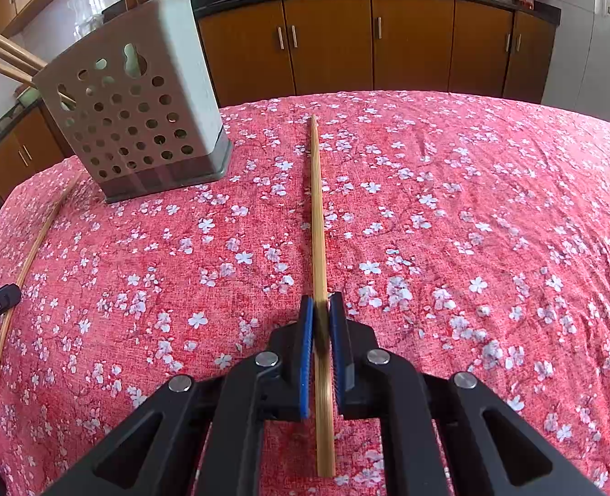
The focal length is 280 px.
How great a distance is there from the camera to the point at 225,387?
0.218 feet

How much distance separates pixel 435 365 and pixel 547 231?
12.1 cm

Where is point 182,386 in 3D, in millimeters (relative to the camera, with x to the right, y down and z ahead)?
(-35, 39, 67)

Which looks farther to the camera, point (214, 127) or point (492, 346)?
point (214, 127)

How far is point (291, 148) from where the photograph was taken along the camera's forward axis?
0.685 feet

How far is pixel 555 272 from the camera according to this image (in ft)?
0.37

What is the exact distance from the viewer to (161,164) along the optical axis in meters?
0.18

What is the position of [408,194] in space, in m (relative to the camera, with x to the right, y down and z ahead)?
(0.065, -0.033, 0.166)

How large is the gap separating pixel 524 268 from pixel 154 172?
0.25m

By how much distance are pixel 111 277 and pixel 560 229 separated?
30.2cm

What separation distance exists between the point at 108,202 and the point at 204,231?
0.408 feet

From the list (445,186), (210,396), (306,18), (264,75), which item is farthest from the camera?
(264,75)

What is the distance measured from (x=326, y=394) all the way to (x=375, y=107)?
24.6 centimetres

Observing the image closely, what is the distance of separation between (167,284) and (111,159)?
11.8 centimetres

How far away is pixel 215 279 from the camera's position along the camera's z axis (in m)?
0.14

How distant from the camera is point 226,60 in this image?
3.235ft

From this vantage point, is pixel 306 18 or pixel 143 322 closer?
pixel 143 322

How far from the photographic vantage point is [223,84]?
108.0 cm

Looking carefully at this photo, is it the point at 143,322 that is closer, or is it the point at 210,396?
the point at 210,396

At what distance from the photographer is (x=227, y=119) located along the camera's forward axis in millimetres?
260

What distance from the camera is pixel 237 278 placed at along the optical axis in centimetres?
14.3

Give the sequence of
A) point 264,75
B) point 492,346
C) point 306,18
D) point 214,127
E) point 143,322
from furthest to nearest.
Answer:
point 264,75 → point 306,18 → point 214,127 → point 143,322 → point 492,346

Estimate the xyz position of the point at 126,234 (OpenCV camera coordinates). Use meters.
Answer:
(-0.132, -0.008, 0.178)
